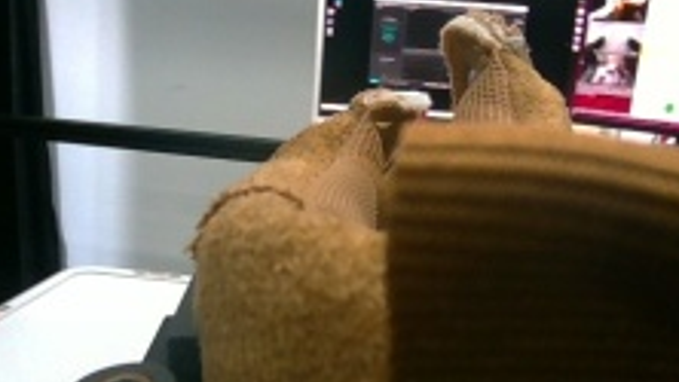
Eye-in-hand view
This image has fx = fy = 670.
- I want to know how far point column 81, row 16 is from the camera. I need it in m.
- 1.70m
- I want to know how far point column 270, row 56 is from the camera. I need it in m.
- 1.67m
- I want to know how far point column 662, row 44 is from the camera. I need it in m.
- 1.51m
